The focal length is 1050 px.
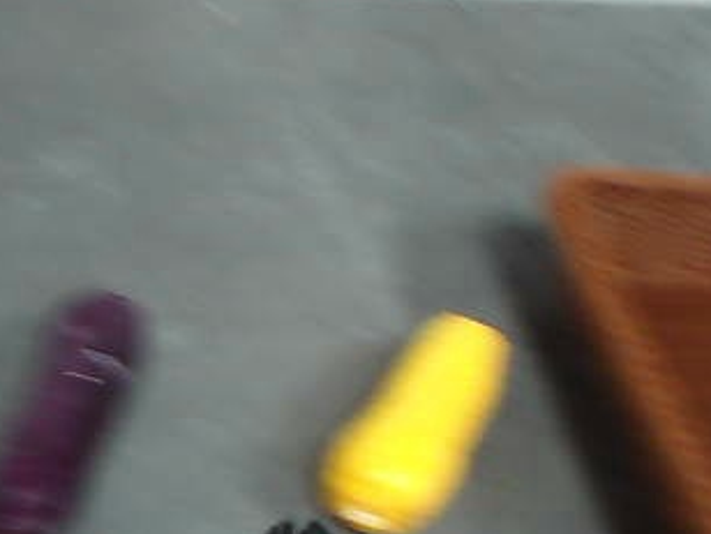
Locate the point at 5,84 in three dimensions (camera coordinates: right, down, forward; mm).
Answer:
(-201, -105, 604)

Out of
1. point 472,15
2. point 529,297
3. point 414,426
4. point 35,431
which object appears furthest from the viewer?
point 472,15

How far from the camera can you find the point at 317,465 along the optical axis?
17.22 inches

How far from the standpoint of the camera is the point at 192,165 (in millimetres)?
585

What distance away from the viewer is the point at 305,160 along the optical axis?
24.23 inches

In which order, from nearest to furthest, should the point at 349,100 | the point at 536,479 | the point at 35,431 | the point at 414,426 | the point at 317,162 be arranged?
1. the point at 35,431
2. the point at 414,426
3. the point at 536,479
4. the point at 317,162
5. the point at 349,100

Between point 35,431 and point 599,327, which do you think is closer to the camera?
point 35,431

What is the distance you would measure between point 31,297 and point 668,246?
1.102 feet

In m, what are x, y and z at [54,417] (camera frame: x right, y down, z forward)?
(-0.112, 0.056, 0.381)

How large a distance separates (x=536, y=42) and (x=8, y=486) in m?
0.58

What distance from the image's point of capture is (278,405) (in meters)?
0.46

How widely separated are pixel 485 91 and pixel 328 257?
241mm

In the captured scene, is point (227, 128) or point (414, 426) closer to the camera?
point (414, 426)

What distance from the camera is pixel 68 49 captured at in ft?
2.13

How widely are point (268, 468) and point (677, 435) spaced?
0.538 feet

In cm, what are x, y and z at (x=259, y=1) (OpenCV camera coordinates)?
(-6.9, -18.9, 76.4)

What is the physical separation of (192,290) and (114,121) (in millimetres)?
147

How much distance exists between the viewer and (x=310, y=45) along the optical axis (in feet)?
2.39

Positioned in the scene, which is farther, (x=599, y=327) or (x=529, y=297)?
(x=529, y=297)

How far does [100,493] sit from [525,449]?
0.628 feet

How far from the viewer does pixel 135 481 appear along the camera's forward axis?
0.41m

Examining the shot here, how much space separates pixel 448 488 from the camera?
444 millimetres

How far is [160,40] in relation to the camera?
685 mm
